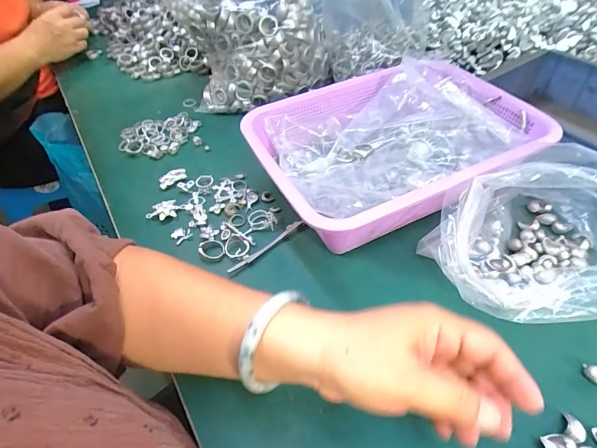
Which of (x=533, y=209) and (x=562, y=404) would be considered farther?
(x=533, y=209)

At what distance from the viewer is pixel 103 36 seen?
82.4 centimetres

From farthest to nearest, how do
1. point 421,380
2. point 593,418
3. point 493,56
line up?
point 493,56 > point 593,418 > point 421,380

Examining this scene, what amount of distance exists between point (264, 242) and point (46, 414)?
260mm

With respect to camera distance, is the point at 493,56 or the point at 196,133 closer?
the point at 196,133

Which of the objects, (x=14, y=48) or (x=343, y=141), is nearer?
(x=343, y=141)

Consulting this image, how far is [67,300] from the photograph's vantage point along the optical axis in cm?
23.6

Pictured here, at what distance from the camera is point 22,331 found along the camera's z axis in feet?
0.593

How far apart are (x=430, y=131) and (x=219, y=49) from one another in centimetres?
33.0

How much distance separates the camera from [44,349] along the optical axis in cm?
18.9

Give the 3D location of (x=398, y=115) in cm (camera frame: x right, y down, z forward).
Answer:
(12.7, -13.7, 45.8)

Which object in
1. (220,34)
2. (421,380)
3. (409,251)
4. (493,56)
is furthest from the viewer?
(493,56)

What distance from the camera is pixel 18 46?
0.665 metres

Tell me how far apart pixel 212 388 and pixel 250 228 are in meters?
0.174

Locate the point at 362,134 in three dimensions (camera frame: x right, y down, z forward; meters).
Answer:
(0.081, -0.113, 0.456)

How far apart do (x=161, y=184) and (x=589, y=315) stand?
18.09 inches

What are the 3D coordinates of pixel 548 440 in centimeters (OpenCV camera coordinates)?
(17.6, 15.3, 25.3)

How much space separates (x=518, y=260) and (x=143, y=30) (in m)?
0.803

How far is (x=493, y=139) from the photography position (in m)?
0.409

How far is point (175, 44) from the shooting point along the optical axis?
714 mm

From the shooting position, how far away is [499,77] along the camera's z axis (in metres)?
0.491

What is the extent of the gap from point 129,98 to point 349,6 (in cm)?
41.4

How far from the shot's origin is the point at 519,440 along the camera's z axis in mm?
258
